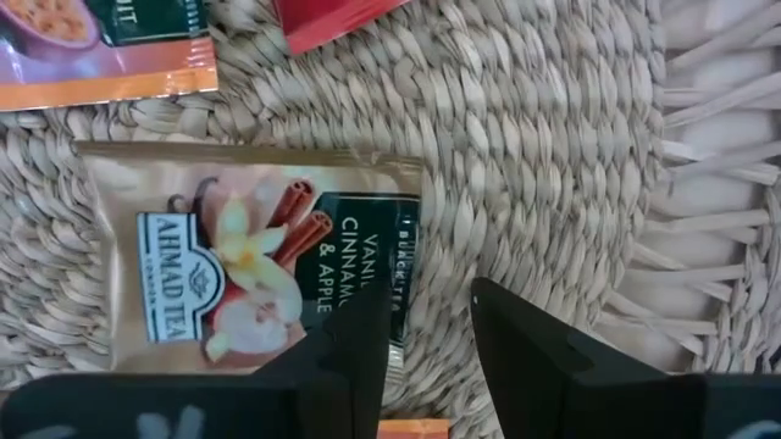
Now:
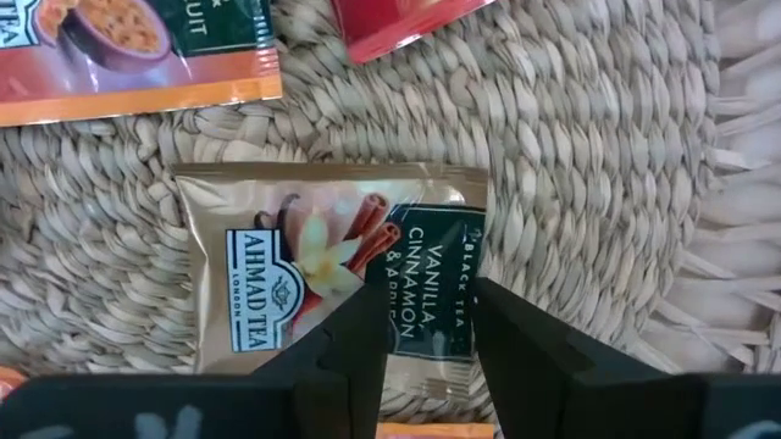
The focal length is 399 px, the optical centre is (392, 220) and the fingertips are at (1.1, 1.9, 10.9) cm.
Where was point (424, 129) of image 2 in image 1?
[369, 121]
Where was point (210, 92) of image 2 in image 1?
[143, 83]
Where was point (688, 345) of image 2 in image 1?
[640, 337]
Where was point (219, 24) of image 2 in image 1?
[149, 12]
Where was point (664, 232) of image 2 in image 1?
[614, 224]
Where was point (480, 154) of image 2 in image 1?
[427, 146]
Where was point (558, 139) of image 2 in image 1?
[506, 130]
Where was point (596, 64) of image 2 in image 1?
[543, 53]
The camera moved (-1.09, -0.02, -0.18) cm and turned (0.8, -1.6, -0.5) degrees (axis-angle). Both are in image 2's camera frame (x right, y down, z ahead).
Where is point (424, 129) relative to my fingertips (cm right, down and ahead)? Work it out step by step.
In image 1: (369, 121)
Lens distortion: small
With the camera's turn undone = (369, 121) rotated by (-0.8, 1.6, 0.5) degrees = (381, 127)
Parallax in x = 381 - 424 = -43 px
Pixels from centre = 381 - 392 = -11 px
Depth = (focal length * move right - pixels from centre * move ahead) / parallax = (399 * (-1.09) - (-11) * (-0.18)) / (-43) = (-434.91 - 1.98) / (-43) = -436.89 / (-43) = 10.2 cm
Right of the camera = (x - centre x) * depth / focal length = (424 - 392) * 10.2 / 399 = 0.8 cm
Down from the camera = (y - centre y) * depth / focal length = (129 - 220) * 10.2 / 399 = -2.3 cm
From the fingertips = (right, down, depth) - fingertips = (0.8, -2.3, 10.2) - (1.1, 1.9, 10.9) = (-0.3, -4.2, -0.7) cm
Would the fingertips close on that exact spot? no
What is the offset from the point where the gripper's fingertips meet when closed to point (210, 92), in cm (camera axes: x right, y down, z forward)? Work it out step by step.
In image 1: (143, 83)
Lens distortion: small
With the camera's turn undone = (143, 83) rotated by (-0.8, 1.6, 0.5) degrees = (160, 89)
Parallax in x = 160 - 210 = -50 px
Pixels from centre = 160 - 392 = -232 px
Depth = (focal length * move right - pixels from centre * move ahead) / parallax = (399 * (-1.09) - (-232) * (-0.18)) / (-50) = (-434.91 - 41.76) / (-50) = -476.67 / (-50) = 9.5 cm
Right of the camera = (x - centre x) * depth / focal length = (210 - 392) * 9.5 / 399 = -4.3 cm
Down from the camera = (y - centre y) * depth / focal length = (92 - 220) * 9.5 / 399 = -3.0 cm
From the fingertips = (right, down, depth) - fingertips = (-4.3, -3.0, 9.5) - (1.1, 1.9, 10.9) = (-5.4, -4.9, -1.4) cm
Would the fingertips close on that exact spot? no
